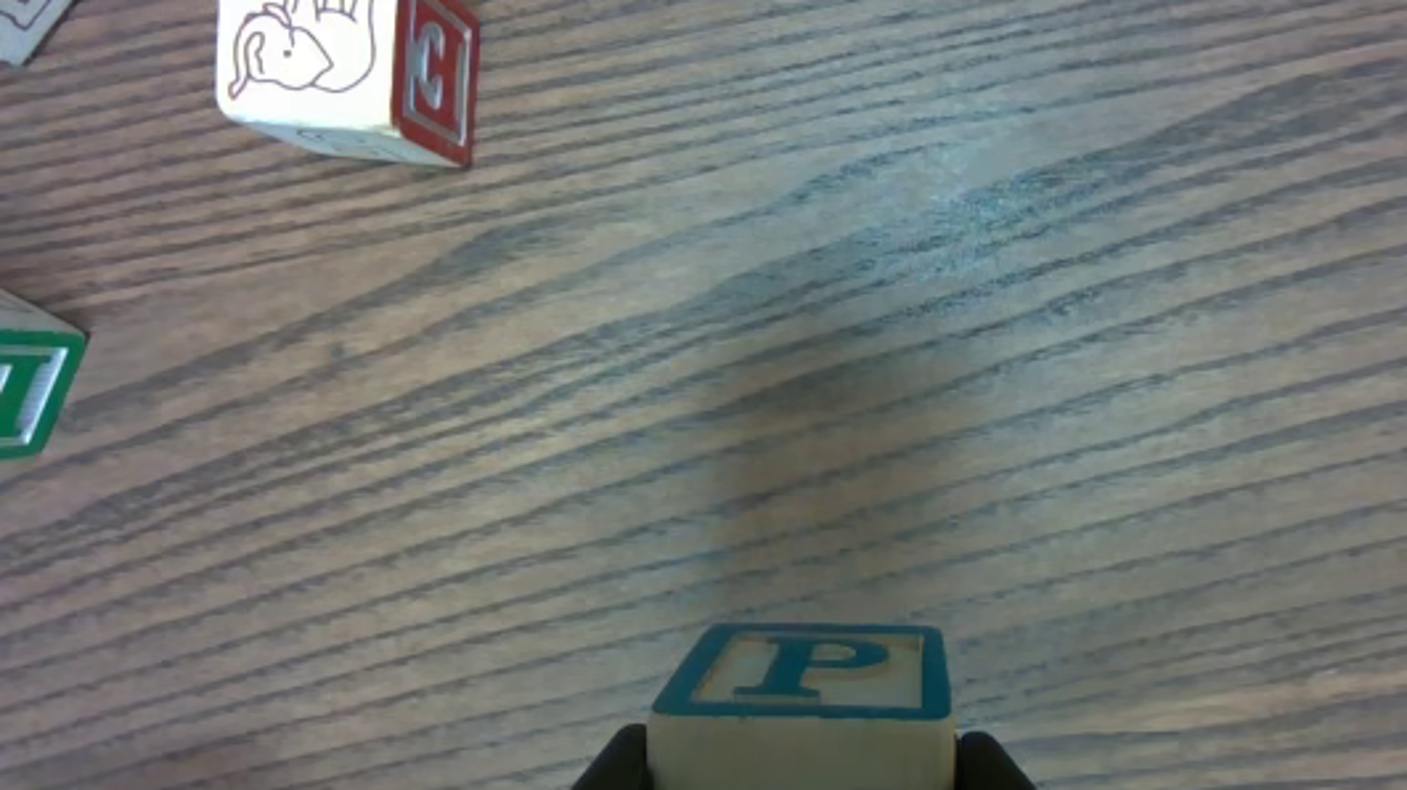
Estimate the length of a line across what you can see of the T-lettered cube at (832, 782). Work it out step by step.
Actual size ≈ 2.8 cm
Opposite edges: (653, 782), (952, 782)
Apparent size = 952 - 653 = 299 px
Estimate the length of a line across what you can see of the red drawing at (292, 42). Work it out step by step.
Actual size ≈ 2.4 cm
Opposite edges: (234, 42), (372, 42)
Apparent size = 372 - 234 = 138 px
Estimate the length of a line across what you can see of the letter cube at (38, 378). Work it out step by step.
Actual size ≈ 3.0 cm
Opposite edges: (38, 308), (38, 451)
Apparent size = 451 - 308 = 143 px
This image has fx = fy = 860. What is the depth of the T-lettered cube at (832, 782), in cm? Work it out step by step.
Distance = focal length · actual size / apparent size = 860 · 2.8 / 299 = 8.1 cm
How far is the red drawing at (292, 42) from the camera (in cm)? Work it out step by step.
Distance = focal length · actual size / apparent size = 860 · 2.4 / 138 = 15.0 cm
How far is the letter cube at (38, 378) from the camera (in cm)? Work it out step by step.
Distance = focal length · actual size / apparent size = 860 · 3.0 / 143 = 18.0 cm
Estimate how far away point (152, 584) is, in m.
0.185
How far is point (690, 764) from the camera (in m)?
0.080
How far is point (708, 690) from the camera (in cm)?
8.7
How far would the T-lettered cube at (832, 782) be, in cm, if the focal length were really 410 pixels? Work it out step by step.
Distance = focal length · actual size / apparent size = 410 · 2.8 / 299 = 3.8 cm
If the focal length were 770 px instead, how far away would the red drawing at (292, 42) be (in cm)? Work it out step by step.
Distance = focal length · actual size / apparent size = 770 · 2.4 / 138 = 13.4 cm
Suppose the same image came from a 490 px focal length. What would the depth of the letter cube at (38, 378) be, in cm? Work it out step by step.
Distance = focal length · actual size / apparent size = 490 · 3.0 / 143 = 10.3 cm
